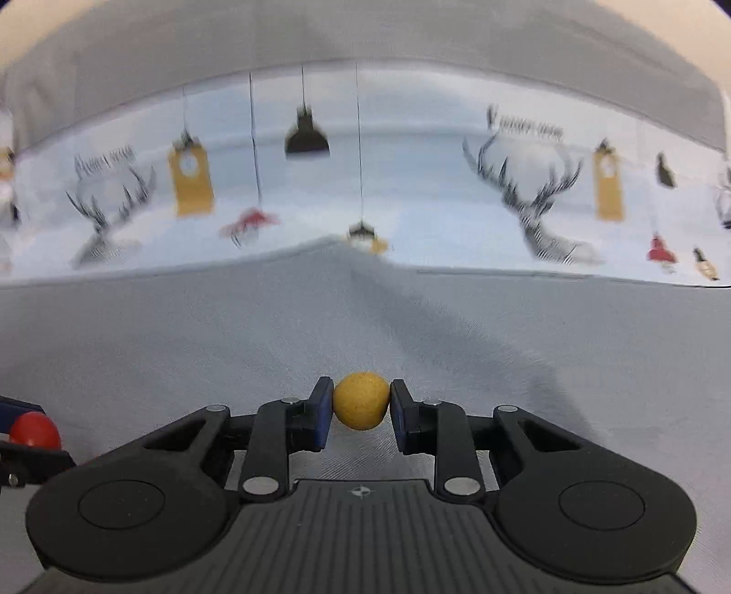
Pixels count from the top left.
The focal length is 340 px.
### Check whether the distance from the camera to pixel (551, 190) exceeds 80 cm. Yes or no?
No

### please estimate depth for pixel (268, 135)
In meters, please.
0.380 m, roughly.

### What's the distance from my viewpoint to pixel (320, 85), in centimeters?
Depth: 35.3 cm.

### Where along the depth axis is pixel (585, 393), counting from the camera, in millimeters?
197 mm.

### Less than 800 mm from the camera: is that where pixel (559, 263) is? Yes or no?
Yes

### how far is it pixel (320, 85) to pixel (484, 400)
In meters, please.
That's roughly 0.385 m.

